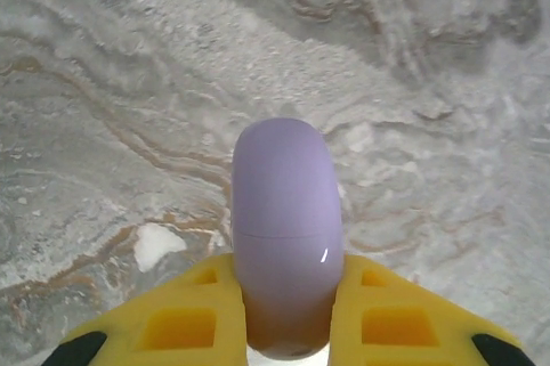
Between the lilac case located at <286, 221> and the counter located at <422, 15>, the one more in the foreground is the lilac case.
